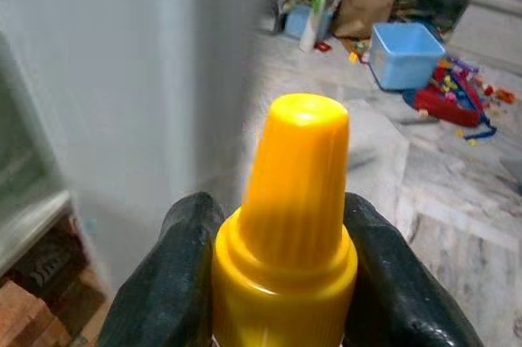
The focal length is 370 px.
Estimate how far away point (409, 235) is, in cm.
108.8
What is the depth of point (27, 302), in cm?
64.5
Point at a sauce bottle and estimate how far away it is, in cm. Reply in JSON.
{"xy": [288, 208], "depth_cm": 6.0}
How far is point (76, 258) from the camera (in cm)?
91.9
